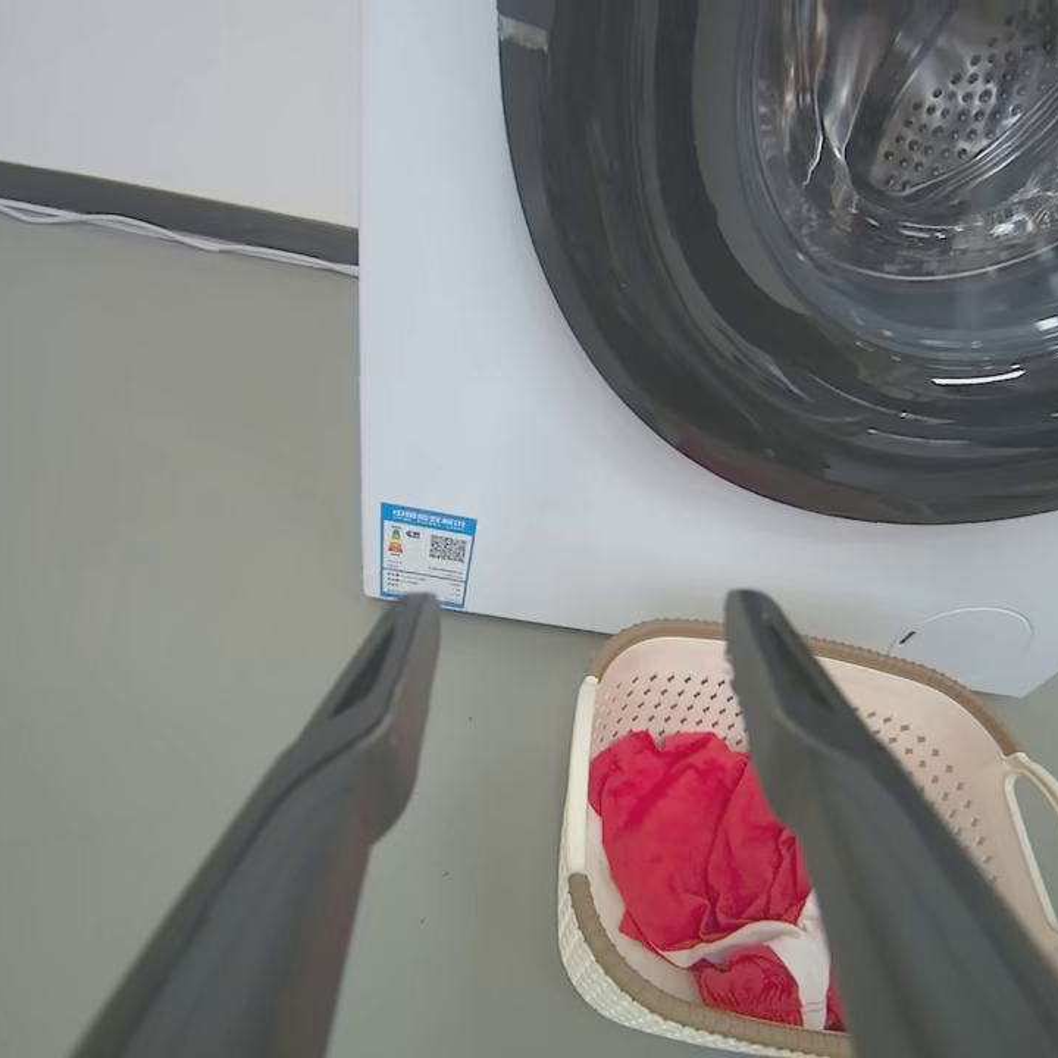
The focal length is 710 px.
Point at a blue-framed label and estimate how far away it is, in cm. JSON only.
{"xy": [428, 541], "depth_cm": 50.9}
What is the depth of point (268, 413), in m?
0.701
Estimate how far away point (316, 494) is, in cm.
64.2
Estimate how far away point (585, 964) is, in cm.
35.0
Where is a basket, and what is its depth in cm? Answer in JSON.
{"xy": [657, 688], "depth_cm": 48.4}
